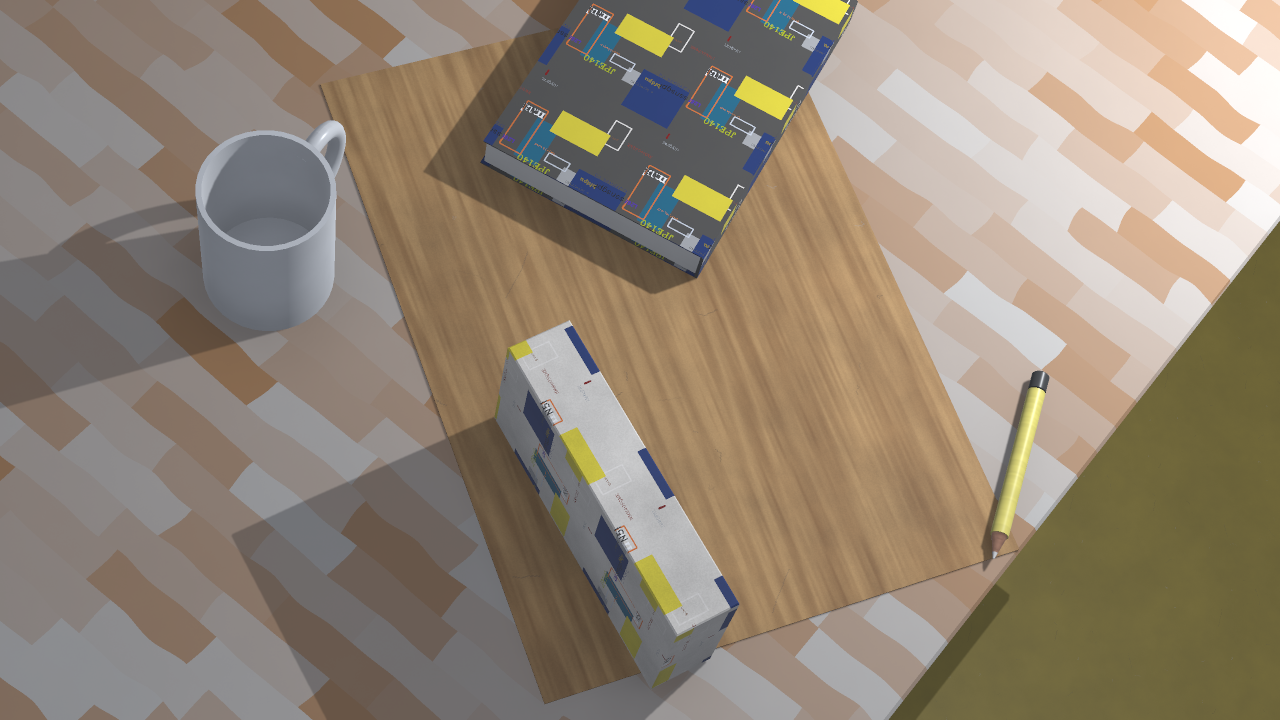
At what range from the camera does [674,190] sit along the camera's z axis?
1245 mm

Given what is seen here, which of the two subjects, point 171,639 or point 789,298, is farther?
point 789,298

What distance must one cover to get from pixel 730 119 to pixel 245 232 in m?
0.29

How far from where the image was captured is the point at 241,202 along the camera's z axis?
120.1cm

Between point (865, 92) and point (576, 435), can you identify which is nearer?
point (576, 435)

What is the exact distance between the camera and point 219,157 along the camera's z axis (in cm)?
114.2

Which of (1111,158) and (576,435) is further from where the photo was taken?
(1111,158)

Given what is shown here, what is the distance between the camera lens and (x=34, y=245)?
3.945ft

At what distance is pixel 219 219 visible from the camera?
119.6 cm

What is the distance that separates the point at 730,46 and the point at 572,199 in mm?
140

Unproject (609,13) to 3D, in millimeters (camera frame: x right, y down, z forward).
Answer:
(-18, -208, 1292)

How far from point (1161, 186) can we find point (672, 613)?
46.3cm

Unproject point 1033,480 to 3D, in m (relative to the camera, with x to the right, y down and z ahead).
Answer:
(0.224, 0.068, 1.226)

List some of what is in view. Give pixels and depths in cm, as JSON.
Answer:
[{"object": "mug", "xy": [270, 210], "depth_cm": 121.8}, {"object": "book", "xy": [663, 112], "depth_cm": 126.7}]

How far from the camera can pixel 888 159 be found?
4.283ft

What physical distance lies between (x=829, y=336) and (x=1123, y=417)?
178 millimetres

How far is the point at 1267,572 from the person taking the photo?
2.13m

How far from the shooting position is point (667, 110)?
1.27m
